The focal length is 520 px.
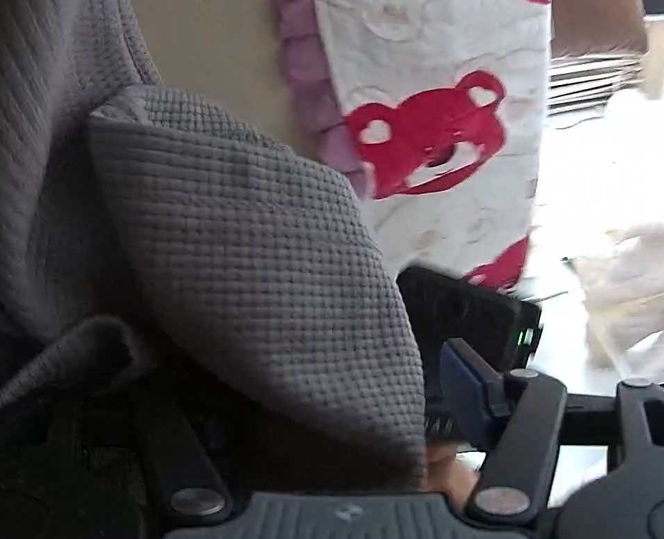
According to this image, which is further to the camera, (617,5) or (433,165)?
(617,5)

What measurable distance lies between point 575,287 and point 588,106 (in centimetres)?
158.4

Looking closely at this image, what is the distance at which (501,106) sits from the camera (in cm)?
67.0

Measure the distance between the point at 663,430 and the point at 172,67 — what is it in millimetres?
566

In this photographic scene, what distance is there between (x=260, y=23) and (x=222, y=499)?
54.0cm

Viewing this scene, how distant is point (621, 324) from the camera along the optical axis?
155.2cm

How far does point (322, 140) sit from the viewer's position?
2.007 ft

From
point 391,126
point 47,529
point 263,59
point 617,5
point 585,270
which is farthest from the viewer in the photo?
point 585,270

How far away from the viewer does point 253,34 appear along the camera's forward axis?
0.520m

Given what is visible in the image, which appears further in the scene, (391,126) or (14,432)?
(391,126)

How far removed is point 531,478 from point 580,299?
5.984 ft

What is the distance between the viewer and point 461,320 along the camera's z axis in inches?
11.08

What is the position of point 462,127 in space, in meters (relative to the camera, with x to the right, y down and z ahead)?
(0.174, -0.190, 0.662)

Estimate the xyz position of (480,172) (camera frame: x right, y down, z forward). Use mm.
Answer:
(220, -143, 739)

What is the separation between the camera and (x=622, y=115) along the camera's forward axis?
271.4 cm

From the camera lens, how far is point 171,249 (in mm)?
93

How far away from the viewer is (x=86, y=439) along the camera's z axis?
82 millimetres

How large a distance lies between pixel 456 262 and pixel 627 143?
232.9 centimetres

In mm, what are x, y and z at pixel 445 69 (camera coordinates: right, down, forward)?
(141, -247, 603)

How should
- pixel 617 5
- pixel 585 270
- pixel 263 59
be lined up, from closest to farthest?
pixel 263 59 → pixel 617 5 → pixel 585 270

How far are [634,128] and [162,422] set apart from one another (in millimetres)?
3220

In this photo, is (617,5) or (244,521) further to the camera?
(617,5)

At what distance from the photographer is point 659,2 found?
7.244 feet
